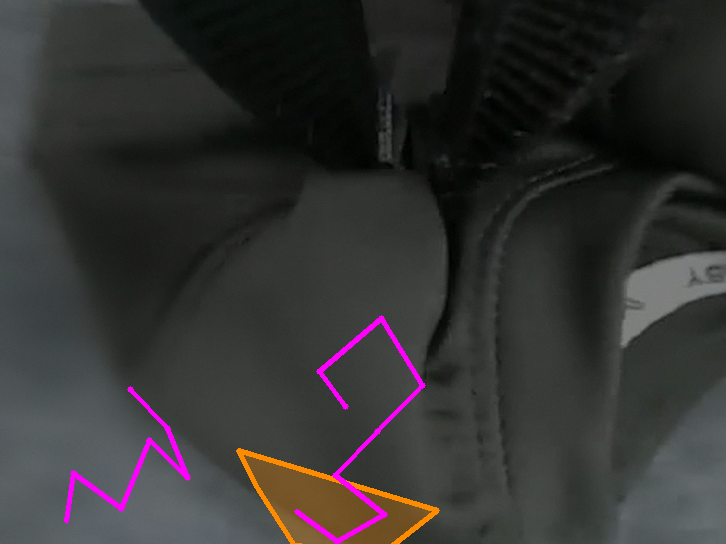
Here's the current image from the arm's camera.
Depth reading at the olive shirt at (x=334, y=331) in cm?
11.6
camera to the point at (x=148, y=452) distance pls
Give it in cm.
11.4
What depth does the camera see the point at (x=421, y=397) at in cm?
11.1
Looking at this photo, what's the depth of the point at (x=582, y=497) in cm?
11.1
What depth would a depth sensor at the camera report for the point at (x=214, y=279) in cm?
12.3
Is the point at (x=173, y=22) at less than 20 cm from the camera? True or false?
true
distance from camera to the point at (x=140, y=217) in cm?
12.9
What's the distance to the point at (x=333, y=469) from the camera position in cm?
11.1
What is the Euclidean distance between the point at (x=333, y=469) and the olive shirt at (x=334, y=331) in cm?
2.2
